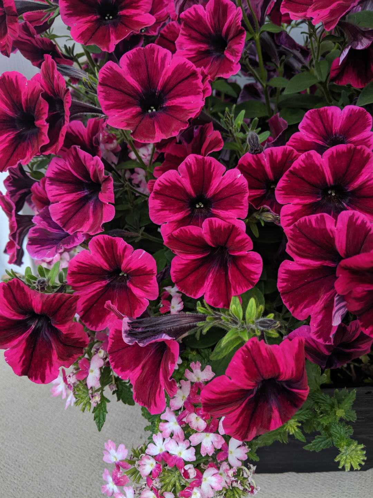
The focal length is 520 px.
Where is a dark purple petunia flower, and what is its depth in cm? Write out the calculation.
Position in the image: (54, 103)
Edge pixels: (49, 56), (56, 153)
Apparent size = sqrt((56 - 49)^2 + (153 - 56)^2) = 97 px
Actual size: about 6.4 cm
Distance from the camera = focal length * actual size / apparent size = 520 * 6.4 / 97 = 34.3 cm
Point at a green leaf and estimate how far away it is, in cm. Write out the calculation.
Position in the image: (300, 82)
Edge pixels: (283, 90), (316, 76)
Apparent size = sqrt((316 - 283)^2 + (90 - 76)^2) = 36 px
Actual size: about 2.6 cm
Distance from the camera = focal length * actual size / apparent size = 520 * 2.6 / 36 = 37.6 cm
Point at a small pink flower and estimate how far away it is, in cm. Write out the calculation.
Position in the image: (208, 439)
Edge pixels: (201, 454), (217, 421)
Apparent size = sqrt((217 - 201)^2 + (454 - 421)^2) = 37 px
Actual size: about 2.4 cm
Distance from the camera = focal length * actual size / apparent size = 520 * 2.4 / 37 = 33.7 cm
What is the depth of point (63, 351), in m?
0.32
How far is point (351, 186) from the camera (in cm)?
30.1
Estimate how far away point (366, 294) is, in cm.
25.1
